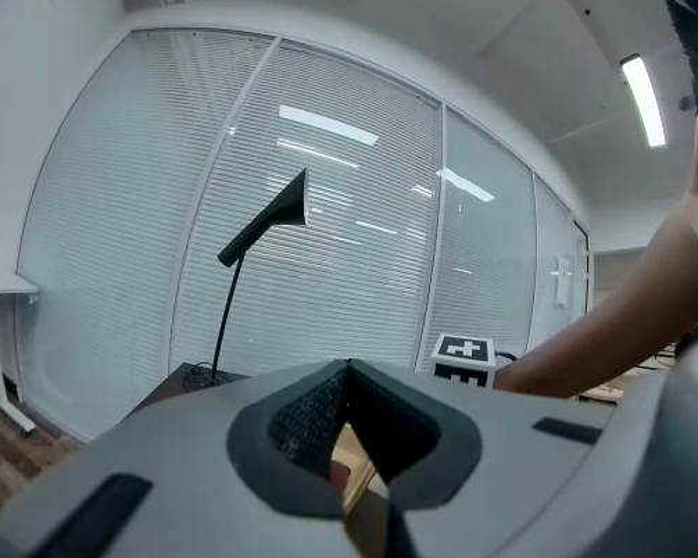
the depth at the spot at pixel (522, 171)?
A) 129.4cm
B) 85.9cm
C) 57.1cm
Answer: A
More than 200cm between the camera and the spot at pixel (480, 269)?
A) No
B) Yes
Answer: A
I want to know how far the spot at pixel (453, 79) is from the camera.
A) 105.6cm
B) 150.1cm
Answer: A
